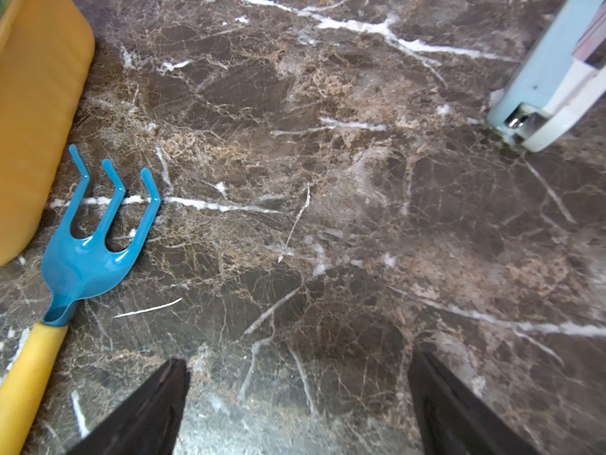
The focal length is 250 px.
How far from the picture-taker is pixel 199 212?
0.18 m

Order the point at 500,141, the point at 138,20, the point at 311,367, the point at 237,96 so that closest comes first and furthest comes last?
the point at 311,367 < the point at 500,141 < the point at 237,96 < the point at 138,20

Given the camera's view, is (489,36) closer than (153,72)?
Yes

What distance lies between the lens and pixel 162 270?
0.572ft

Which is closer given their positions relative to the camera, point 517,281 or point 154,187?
point 517,281

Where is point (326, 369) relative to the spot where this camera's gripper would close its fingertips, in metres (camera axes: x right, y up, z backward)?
(0.013, -0.027, -0.057)

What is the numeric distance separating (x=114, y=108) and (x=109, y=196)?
0.250 ft

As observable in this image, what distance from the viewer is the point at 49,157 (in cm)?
19.1

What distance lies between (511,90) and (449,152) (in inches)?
1.65

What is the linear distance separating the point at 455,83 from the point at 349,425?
0.22 m

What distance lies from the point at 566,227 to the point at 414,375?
142mm

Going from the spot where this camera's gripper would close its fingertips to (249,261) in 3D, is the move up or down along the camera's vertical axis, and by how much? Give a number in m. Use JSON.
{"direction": "up", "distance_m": 0.030}

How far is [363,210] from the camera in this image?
172 mm

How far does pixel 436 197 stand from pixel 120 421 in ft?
0.60

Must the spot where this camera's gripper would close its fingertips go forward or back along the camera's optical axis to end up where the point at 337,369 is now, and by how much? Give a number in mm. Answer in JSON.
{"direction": "forward", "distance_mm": 57}

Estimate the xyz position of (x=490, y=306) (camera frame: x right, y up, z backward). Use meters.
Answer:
(0.108, -0.043, -0.152)

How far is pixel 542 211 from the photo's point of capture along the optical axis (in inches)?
6.38

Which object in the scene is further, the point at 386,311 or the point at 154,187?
the point at 154,187

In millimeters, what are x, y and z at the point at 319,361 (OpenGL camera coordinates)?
(10, -75, -153)

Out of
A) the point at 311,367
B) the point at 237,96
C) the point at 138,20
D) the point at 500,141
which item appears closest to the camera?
the point at 311,367

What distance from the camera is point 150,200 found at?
0.18 m

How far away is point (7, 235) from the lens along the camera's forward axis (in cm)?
16.8

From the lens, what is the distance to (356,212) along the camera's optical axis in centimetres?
17.2

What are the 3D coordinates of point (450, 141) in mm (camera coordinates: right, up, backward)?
(100, 54, -177)

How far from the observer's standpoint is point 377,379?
5.83 inches

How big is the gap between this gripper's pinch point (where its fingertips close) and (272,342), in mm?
68

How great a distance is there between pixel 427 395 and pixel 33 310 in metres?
0.26
